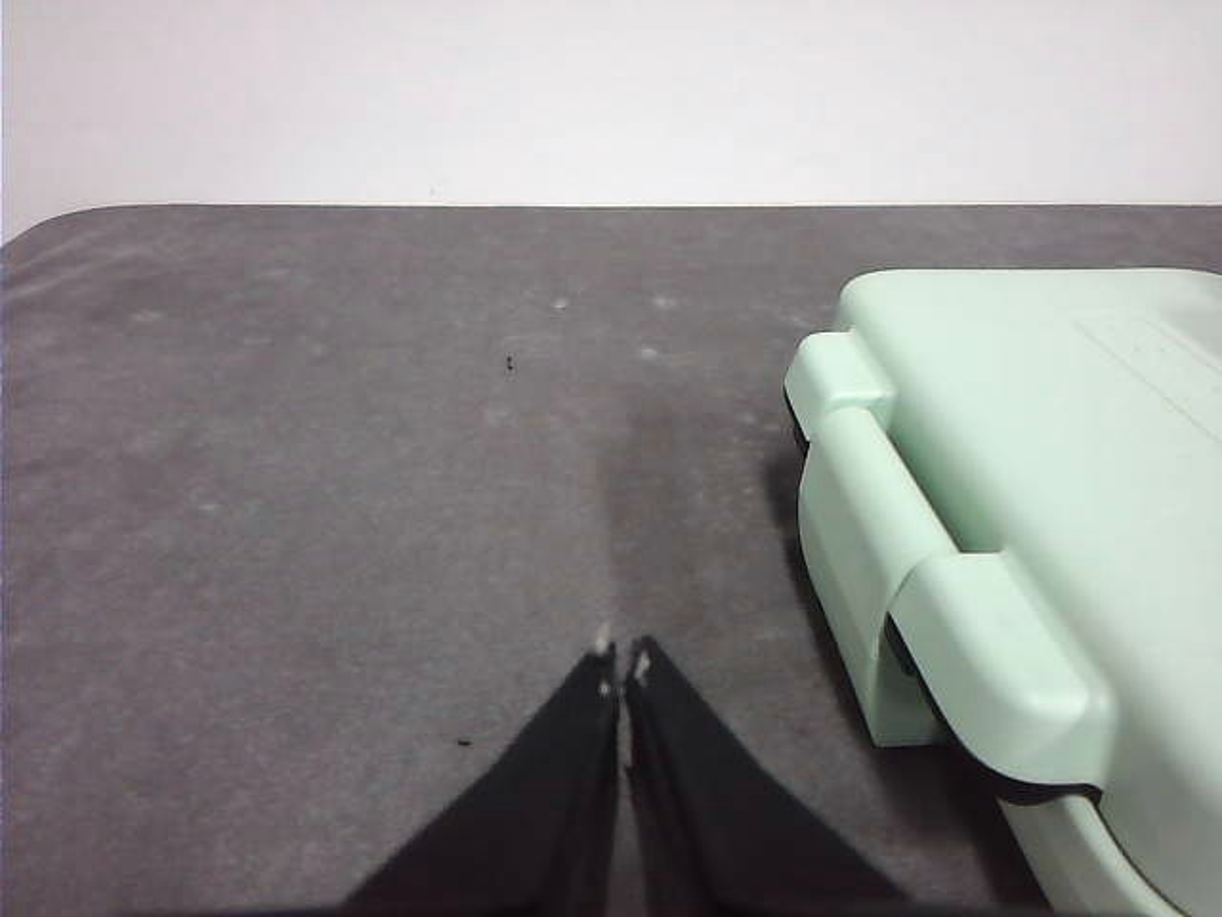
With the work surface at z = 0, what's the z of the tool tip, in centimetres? 11.6
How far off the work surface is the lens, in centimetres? 20.8
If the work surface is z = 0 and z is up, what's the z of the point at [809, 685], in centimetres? 0.0
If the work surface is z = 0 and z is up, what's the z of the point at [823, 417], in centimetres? 7.0
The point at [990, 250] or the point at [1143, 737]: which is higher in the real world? point at [1143, 737]
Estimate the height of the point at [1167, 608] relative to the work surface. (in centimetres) 8.7
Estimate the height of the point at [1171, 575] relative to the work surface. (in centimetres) 8.7
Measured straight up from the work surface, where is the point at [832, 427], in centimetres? 7.0
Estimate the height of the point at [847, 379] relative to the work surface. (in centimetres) 7.8
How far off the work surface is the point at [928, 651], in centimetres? 6.5
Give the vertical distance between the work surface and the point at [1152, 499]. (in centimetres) 8.8
